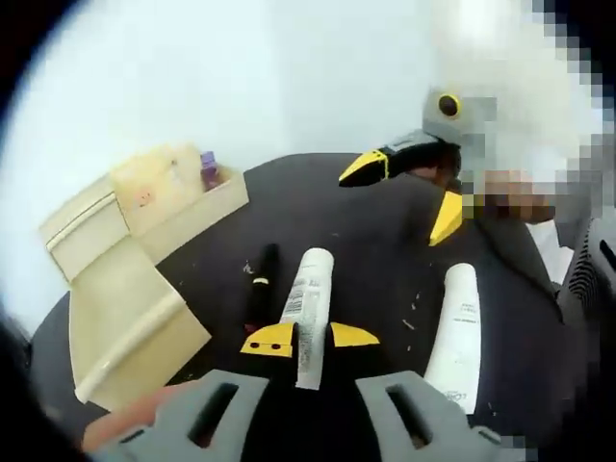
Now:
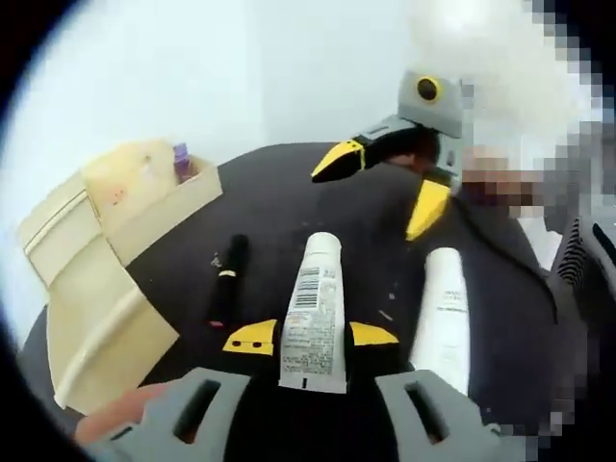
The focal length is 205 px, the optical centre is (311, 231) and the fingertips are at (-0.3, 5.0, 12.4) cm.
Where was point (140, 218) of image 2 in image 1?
[167, 222]
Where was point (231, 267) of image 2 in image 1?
[263, 274]
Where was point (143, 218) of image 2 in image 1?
[171, 221]
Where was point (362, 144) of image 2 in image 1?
[386, 155]
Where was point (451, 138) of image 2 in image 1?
[472, 153]
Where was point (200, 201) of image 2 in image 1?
[227, 208]
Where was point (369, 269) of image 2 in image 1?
[392, 280]
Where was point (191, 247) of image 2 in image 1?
[221, 253]
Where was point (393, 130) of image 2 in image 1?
[416, 143]
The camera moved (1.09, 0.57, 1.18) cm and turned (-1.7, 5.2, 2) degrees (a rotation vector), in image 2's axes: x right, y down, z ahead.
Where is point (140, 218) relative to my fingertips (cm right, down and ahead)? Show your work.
Same point in image 1: (167, 222)
Lens distortion: too large to triangulate
Depth ≈ 20.3 cm
Right of the camera ≈ -23.2 cm
Down from the camera ≈ -1.7 cm
From the fingertips = (right, down, depth) - fingertips = (-23.2, -1.7, 20.3) - (-0.3, 5.0, 12.4) = (-22.9, -6.7, 7.9) cm
Is that point where the fingertips would close? no
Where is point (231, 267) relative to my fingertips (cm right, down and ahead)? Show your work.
Same point in image 1: (263, 274)
Lens distortion: too large to triangulate
Depth ≈ 16.5 cm
Right of the camera ≈ -6.9 cm
Down from the camera ≈ 3.1 cm
From the fingertips = (right, down, depth) - fingertips = (-6.9, 3.1, 16.5) - (-0.3, 5.0, 12.4) = (-6.6, -1.9, 4.1) cm
Is that point where the fingertips would close? no
